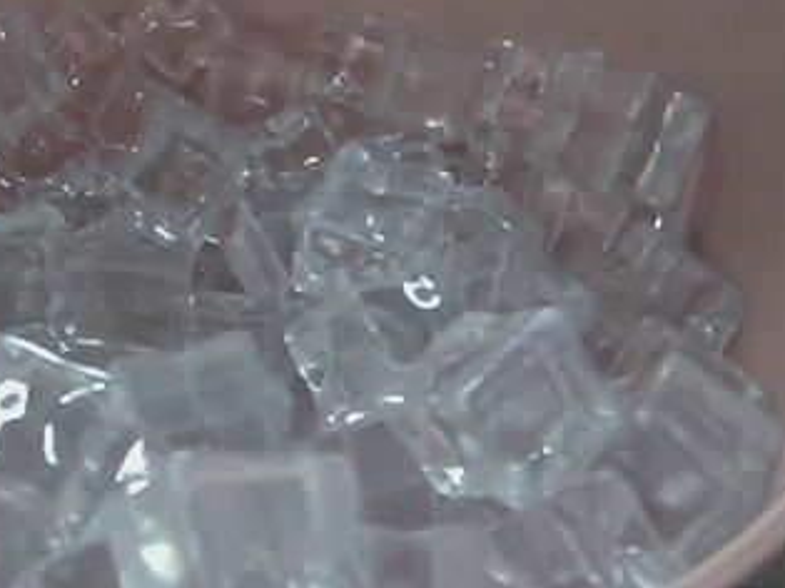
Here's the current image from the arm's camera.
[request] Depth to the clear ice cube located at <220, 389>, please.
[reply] 6.6in
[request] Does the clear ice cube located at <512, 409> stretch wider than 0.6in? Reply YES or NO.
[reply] YES
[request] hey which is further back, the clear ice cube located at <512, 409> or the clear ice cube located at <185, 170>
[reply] the clear ice cube located at <185, 170>
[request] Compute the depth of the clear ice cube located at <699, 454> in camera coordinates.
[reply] 6.0in
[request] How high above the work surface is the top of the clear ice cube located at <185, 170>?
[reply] 1.8in
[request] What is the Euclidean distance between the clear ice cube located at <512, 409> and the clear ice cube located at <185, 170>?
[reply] 3.8in
